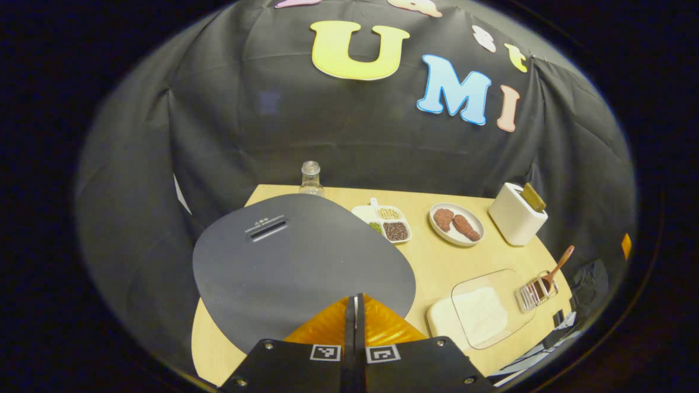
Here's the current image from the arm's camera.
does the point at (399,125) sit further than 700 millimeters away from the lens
no

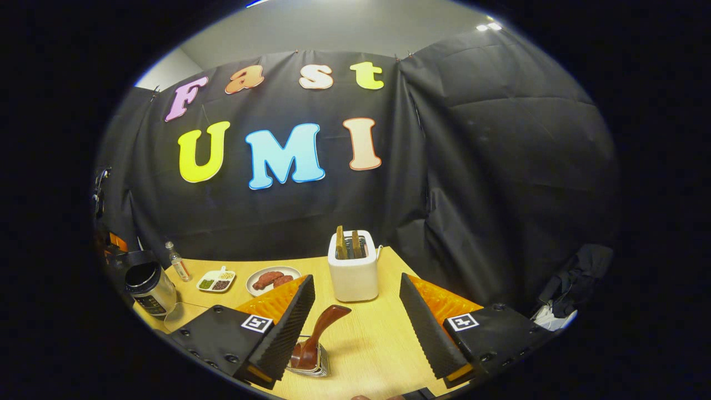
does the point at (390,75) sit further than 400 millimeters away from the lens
yes

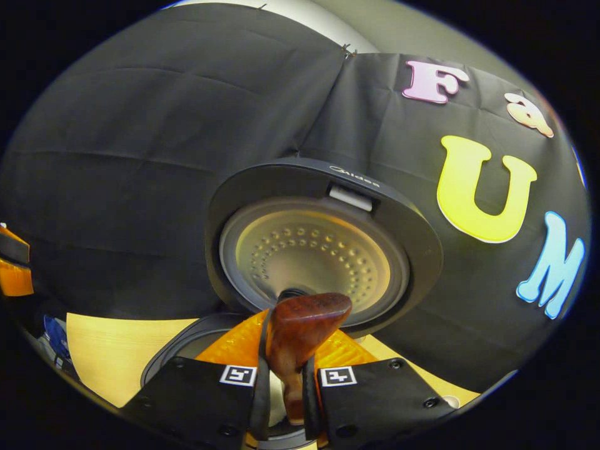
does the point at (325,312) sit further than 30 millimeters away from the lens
yes

